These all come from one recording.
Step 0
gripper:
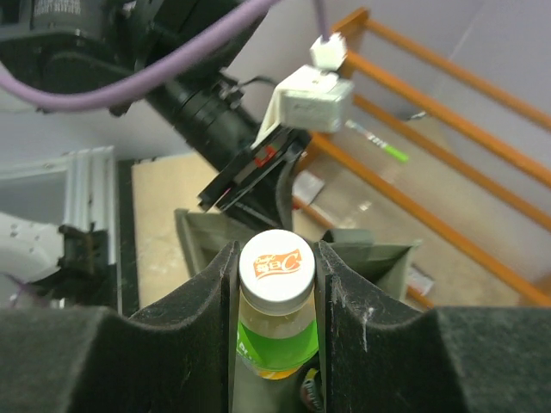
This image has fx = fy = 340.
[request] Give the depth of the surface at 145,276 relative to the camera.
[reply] The camera is 59.4 cm from the surface at 145,276.
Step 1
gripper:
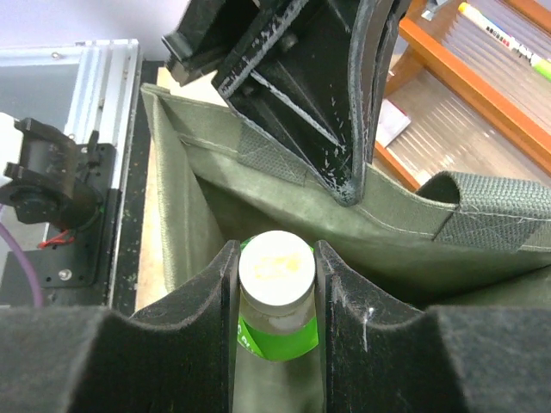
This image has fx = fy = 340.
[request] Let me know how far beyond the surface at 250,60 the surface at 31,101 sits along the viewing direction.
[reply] About 39.0 cm.
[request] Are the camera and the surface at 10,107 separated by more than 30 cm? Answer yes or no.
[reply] yes
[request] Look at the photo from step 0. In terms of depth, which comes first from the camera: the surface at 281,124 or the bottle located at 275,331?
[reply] the bottle located at 275,331
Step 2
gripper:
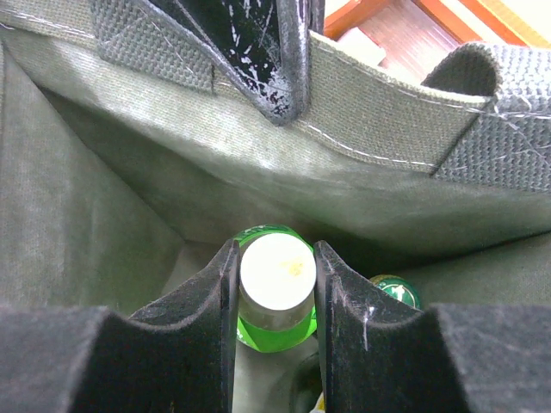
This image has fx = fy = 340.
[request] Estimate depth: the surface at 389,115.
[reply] Roughly 8.4 cm from the viewpoint.
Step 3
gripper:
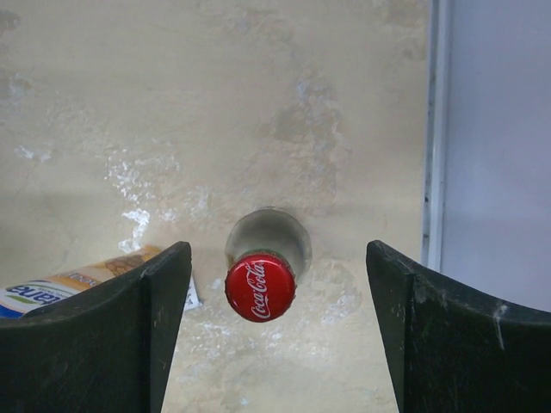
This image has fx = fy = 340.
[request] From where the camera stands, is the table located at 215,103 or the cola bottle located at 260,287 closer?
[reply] It looks like the cola bottle is nearer.
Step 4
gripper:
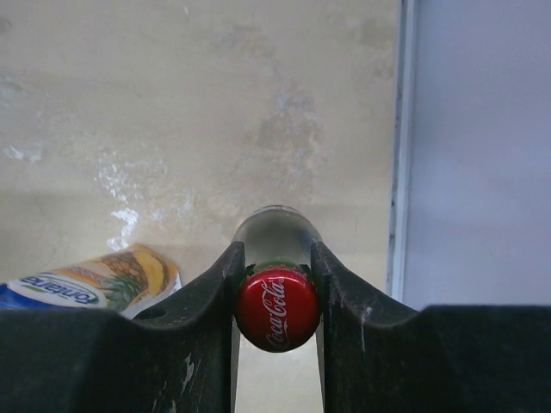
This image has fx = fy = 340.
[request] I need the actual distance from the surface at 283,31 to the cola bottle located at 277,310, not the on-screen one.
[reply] Somewhere around 44.2 cm.
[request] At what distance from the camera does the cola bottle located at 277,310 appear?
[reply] The depth is 10.4 cm.
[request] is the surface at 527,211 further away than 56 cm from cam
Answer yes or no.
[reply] no
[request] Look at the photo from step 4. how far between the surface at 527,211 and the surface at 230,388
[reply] approx 28.6 cm
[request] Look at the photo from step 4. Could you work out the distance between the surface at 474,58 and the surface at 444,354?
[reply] That's roughly 42.3 cm.
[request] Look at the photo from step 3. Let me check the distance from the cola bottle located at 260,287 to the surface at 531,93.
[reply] 31.8 cm
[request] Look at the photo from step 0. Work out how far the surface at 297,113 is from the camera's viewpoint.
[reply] That's 23.1 cm.
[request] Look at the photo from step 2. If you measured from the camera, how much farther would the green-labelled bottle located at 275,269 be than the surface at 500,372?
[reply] Close to 9.6 cm.
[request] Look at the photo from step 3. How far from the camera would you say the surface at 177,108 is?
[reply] That's 41.1 cm.
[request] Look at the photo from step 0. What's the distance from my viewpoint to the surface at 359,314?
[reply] About 6.9 cm.
